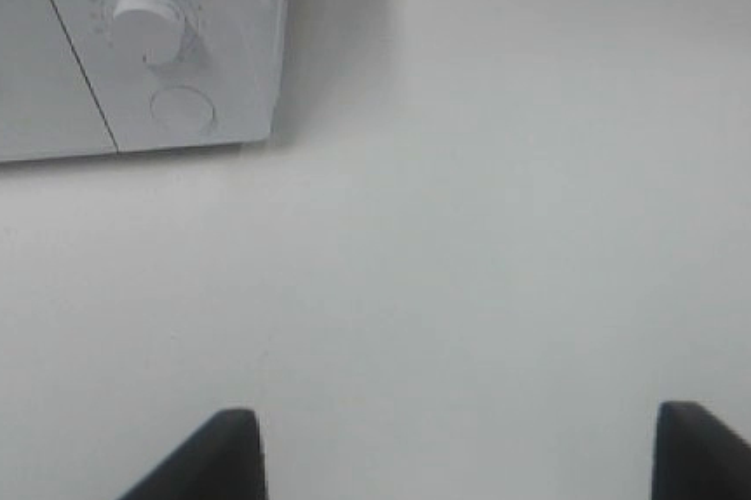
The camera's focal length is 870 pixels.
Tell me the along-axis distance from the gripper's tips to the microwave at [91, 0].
Close to 372 mm.
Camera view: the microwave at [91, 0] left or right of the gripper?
Left!
